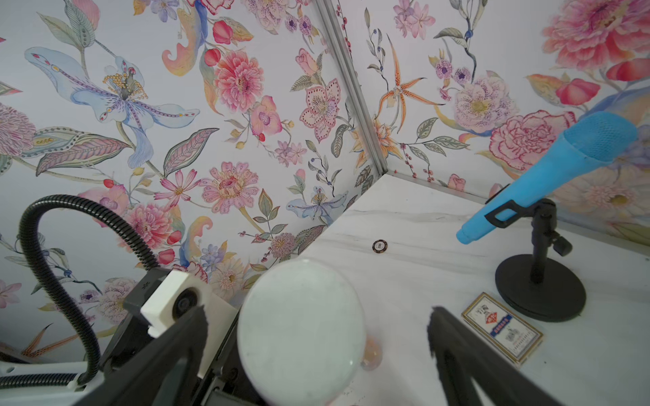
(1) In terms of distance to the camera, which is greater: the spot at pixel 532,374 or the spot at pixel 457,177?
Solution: the spot at pixel 457,177
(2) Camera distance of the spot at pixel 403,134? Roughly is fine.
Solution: about 69 cm
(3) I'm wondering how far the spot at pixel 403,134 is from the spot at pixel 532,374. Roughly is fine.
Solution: about 56 cm
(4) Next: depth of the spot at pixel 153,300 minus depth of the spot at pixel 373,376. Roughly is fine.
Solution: about -27 cm
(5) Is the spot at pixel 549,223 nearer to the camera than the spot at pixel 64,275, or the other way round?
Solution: the spot at pixel 549,223
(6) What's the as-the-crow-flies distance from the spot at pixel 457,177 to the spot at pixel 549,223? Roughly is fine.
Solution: about 34 cm
